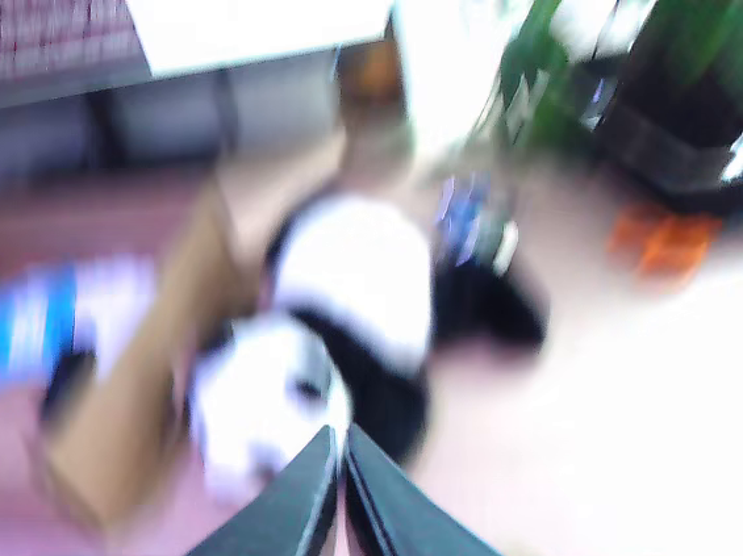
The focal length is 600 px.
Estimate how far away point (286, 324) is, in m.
0.266
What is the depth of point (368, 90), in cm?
46.8
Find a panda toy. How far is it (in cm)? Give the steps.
Position in the image: (364, 296)
Endpoints: (194, 364), (523, 291)
Size in pixels = √((523 − 194)² + (364 − 291)²) = 337 px
Actual size ≈ 17.0 cm
Distance = focal length × actual size ÷ size in pixels = 600 × 17.0 ÷ 337 = 30.3 cm
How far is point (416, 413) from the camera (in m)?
0.258
